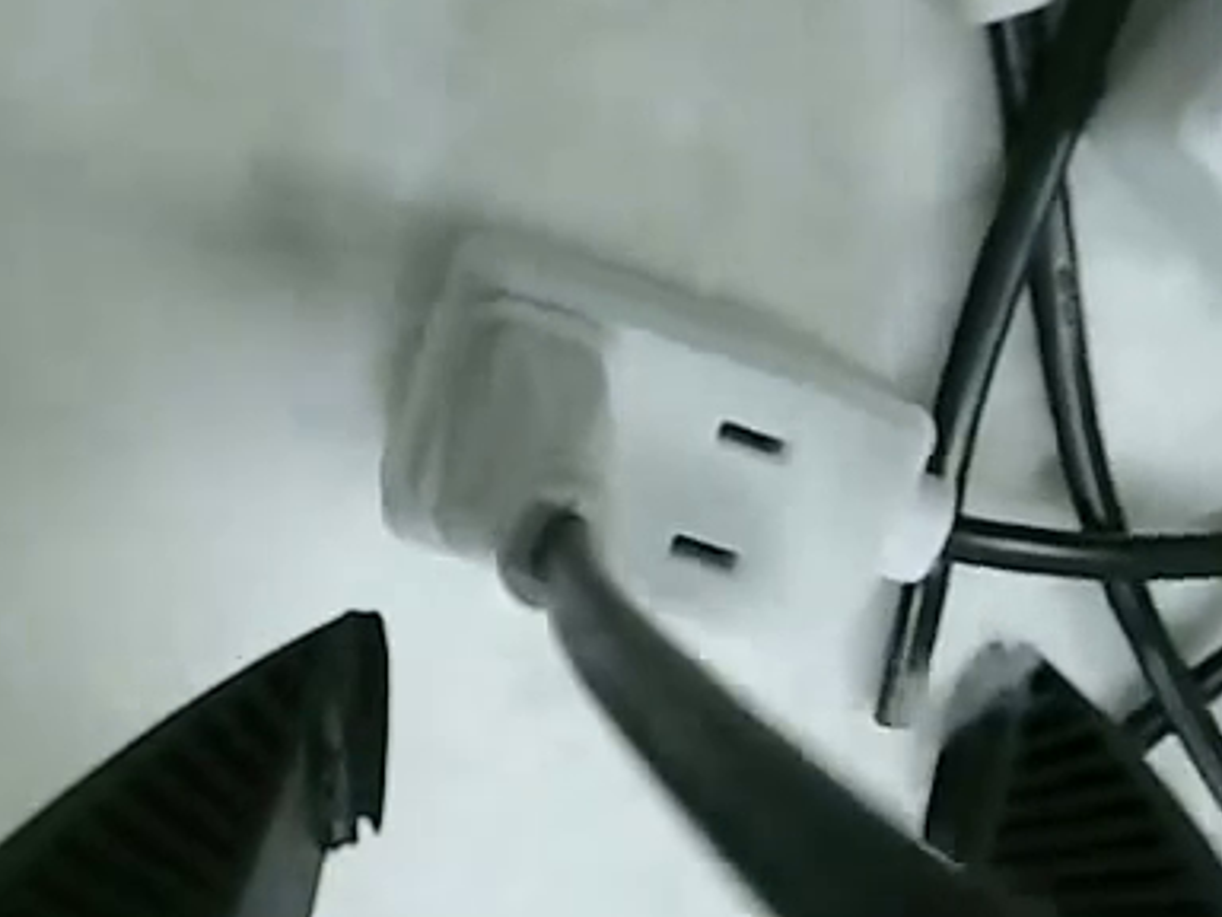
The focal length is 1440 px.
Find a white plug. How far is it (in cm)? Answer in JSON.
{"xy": [746, 472], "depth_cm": 14.5}
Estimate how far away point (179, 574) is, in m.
0.158
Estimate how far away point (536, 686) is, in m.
0.166
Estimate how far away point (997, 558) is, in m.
0.156
